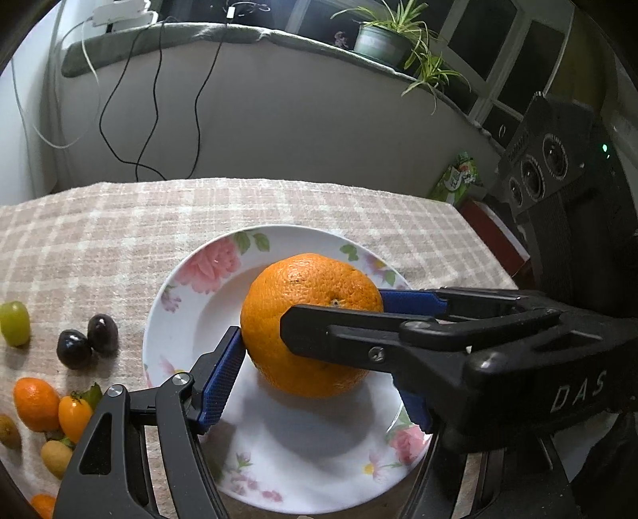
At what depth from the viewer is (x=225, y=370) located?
85 millimetres

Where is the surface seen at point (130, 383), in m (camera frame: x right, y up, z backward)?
(-0.105, -0.068, -0.099)

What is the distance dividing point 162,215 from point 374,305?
0.631 ft

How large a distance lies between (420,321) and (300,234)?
0.414 ft

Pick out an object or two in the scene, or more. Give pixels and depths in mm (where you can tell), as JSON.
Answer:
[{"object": "large orange", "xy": [292, 283], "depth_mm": 103}, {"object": "green grape", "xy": [15, 322]}, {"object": "checked tablecloth", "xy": [120, 224], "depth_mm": 164}, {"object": "floral plate", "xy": [188, 319], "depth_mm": 117}]

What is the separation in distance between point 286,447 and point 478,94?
2215 mm

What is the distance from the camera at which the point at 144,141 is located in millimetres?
355

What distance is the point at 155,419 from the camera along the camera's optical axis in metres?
0.057

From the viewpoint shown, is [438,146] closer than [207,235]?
No

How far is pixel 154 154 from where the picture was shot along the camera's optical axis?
38.9 centimetres

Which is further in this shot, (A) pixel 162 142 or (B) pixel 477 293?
(A) pixel 162 142

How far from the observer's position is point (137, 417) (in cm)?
5.4

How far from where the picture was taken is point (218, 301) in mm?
136

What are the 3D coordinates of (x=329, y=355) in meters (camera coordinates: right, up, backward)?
(0.005, -0.030, -0.077)

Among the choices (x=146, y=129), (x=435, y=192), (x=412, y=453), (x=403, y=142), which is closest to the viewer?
(x=412, y=453)

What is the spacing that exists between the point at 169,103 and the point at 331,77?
0.335 meters

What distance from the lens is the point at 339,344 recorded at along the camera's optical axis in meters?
0.071

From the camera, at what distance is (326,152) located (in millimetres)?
566
